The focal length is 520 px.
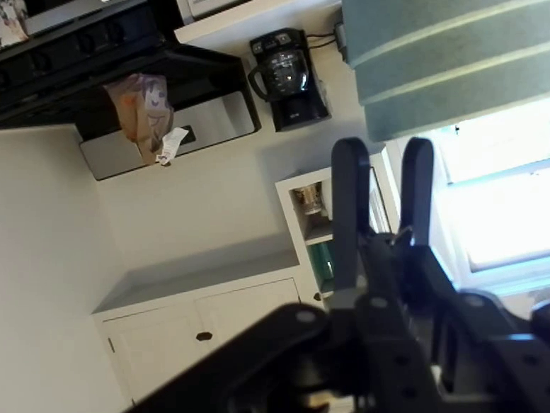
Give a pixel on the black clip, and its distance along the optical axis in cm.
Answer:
(382, 247), 15.7 cm

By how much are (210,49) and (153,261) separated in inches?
44.14

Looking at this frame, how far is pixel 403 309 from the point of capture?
0.12 metres

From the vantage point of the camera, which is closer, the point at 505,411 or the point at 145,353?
the point at 505,411

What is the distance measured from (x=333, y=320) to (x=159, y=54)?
5.098ft

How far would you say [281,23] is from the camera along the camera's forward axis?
1713 mm

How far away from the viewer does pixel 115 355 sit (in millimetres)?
2273

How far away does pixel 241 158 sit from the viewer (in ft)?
7.59

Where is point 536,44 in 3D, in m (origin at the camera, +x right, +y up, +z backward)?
(0.083, 0.051, -0.160)

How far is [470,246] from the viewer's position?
2154 millimetres

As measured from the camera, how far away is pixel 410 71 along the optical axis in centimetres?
17.4

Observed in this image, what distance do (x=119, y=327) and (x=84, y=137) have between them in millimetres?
883

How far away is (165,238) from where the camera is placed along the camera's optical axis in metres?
2.49

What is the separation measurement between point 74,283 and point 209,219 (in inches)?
24.68

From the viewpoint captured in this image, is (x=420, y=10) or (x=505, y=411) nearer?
(x=505, y=411)

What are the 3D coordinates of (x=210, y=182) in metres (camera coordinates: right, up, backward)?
(-0.290, 0.109, -2.377)

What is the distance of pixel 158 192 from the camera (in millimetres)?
2458

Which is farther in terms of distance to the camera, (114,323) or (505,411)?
(114,323)
